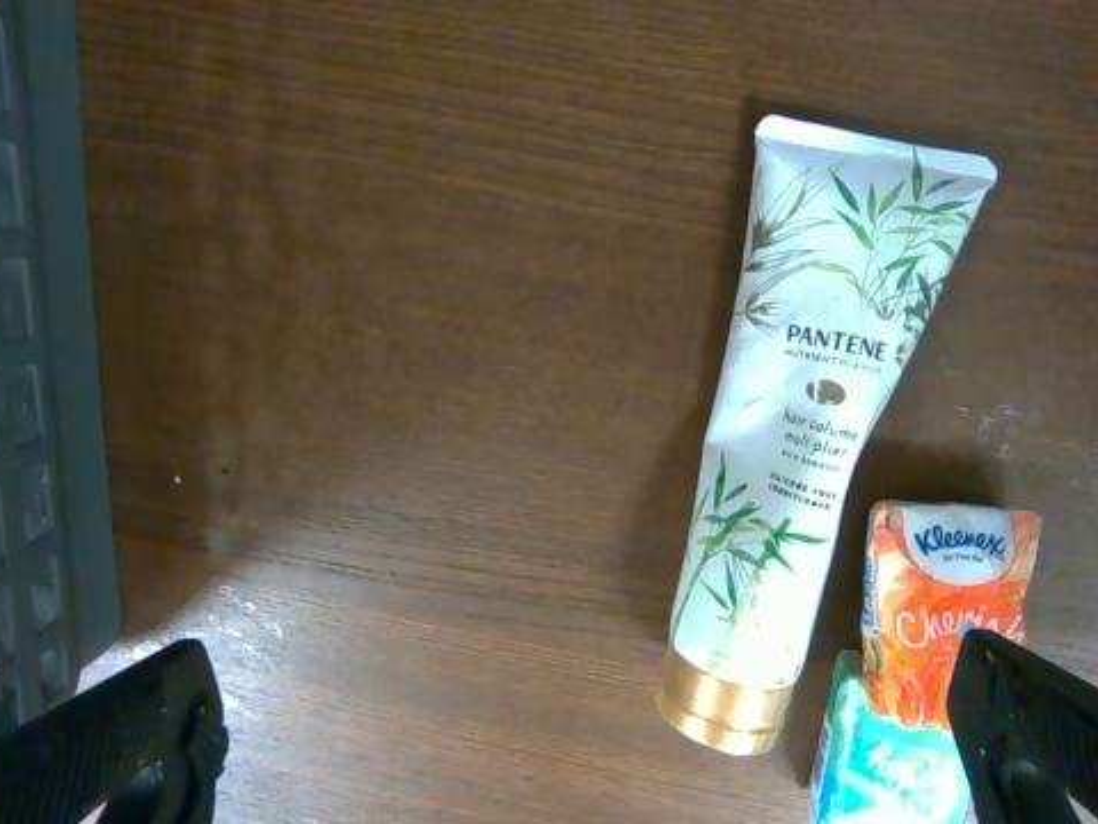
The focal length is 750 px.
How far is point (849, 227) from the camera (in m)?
0.234
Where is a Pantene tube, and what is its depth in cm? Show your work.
Position in the image: (865, 202)
Edges: (756, 750), (878, 140)
Size in pixels = sqrt((878 - 756)^2 + (750 - 140)^2) = 622 px
Real size ≈ 21.1 cm
Distance = focal length * real size / size in pixels = 750 * 21.1 / 622 = 25.4 cm
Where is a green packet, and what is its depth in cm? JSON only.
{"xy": [890, 770], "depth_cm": 27.3}
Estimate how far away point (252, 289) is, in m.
0.290
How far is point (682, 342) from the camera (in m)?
0.273
